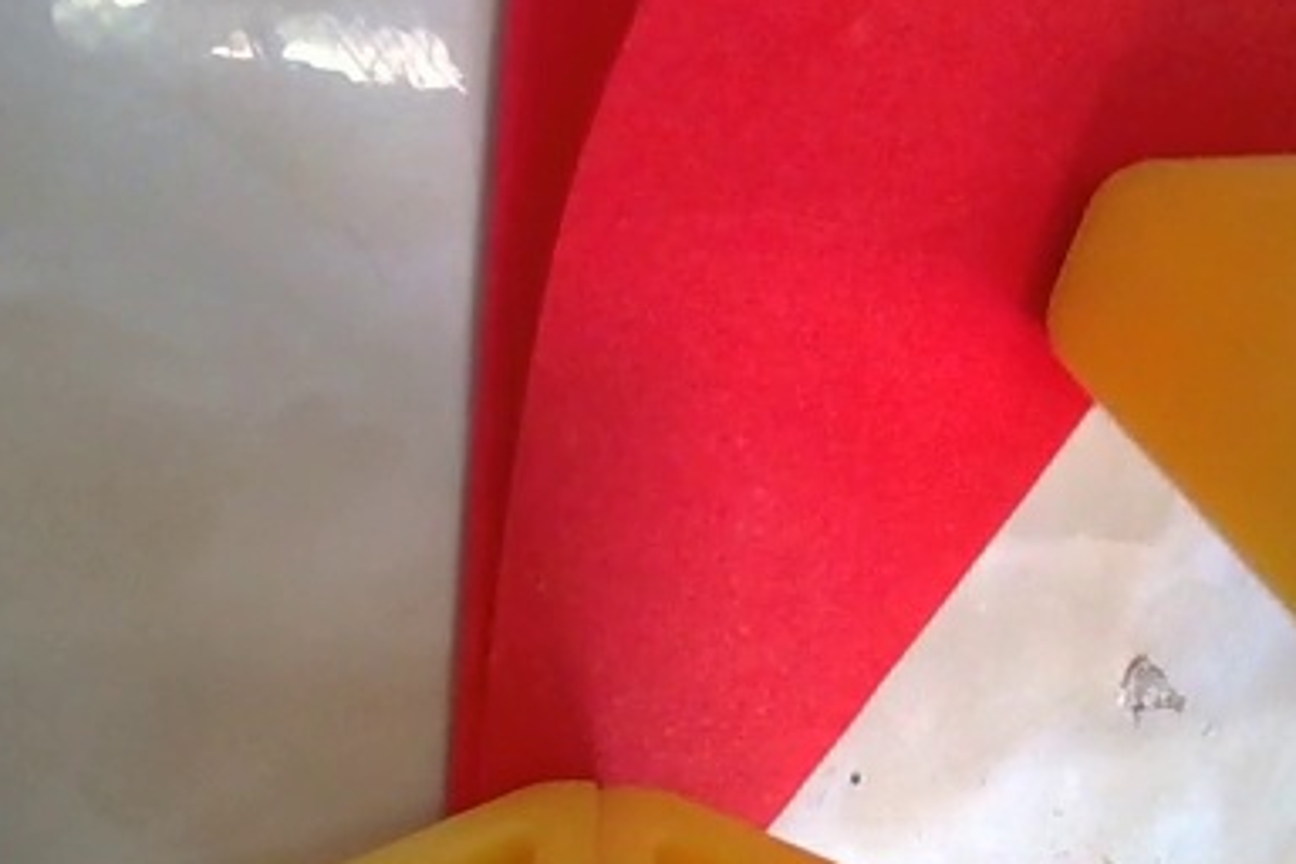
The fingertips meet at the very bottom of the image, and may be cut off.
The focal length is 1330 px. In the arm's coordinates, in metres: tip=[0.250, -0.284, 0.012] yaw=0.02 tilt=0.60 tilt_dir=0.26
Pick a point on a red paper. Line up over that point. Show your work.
Red paper: at (879, 156)
Spot straight below the gripper: (584, 840)
Error right in the image ~ 0.022 m
Error up in the image ~ 0.048 m
Image right, in the arm's axes = (cos(yaw), sin(yaw)) = (cos(0.02), sin(0.02)) = (1.000, 0.020)
Image up, in the arm's axes = (-sin(yaw), cos(yaw)) = (-0.020, 1.000)
Move = error right * image right + error up * image up = 0.022 * (1.000, 0.020) + 0.048 * (-0.020, 1.000) = (0.021, 0.048) m
Target = tip + move = (0.250, -0.284) + (0.021, 0.048) = (0.271, -0.236) m
Distance to move = sqrt(0.021**2 + 0.048**2) = 0.052 m
Lined up already (within 0.02 m)? 0.052 >= 0.02, so no
